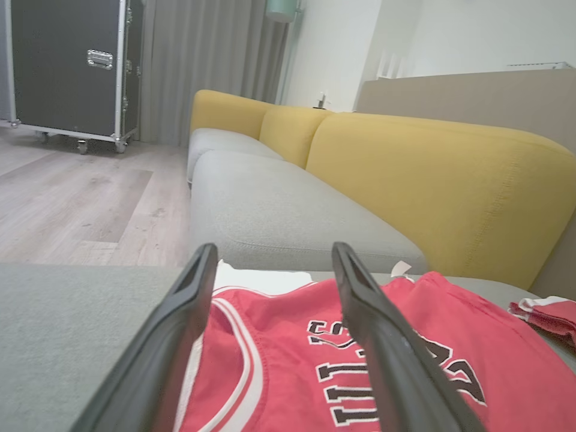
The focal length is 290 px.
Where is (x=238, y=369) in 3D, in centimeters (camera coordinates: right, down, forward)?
(-3.6, 11.1, 20.5)

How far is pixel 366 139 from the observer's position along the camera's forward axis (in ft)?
3.854

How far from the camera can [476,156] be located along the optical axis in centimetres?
74.2

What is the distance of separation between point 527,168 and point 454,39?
1225mm

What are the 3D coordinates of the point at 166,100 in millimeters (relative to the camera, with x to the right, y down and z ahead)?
(-1334, -1269, 3180)

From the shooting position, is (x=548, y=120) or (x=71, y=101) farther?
(x=71, y=101)

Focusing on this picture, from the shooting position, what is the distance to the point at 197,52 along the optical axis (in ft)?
10.256

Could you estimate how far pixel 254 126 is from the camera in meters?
2.686

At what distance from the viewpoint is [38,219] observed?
1.101 meters

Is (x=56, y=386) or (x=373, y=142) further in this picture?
(x=373, y=142)

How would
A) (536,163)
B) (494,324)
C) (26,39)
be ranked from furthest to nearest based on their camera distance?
1. (26,39)
2. (536,163)
3. (494,324)

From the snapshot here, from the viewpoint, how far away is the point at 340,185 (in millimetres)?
1296

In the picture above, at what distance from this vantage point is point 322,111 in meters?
1.723

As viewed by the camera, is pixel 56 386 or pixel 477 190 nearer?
pixel 56 386

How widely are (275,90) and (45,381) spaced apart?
3.708 metres

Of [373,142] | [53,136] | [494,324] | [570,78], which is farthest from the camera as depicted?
[53,136]

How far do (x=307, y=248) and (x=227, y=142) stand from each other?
4.826 ft

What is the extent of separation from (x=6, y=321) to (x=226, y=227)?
0.423 meters

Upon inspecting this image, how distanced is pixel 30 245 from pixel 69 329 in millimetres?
987

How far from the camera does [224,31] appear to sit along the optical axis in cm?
314.1

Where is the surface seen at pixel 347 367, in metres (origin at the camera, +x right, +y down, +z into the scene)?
(0.049, 0.125, 0.237)

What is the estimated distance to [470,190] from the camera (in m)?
0.734

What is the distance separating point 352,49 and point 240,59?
175.2 centimetres
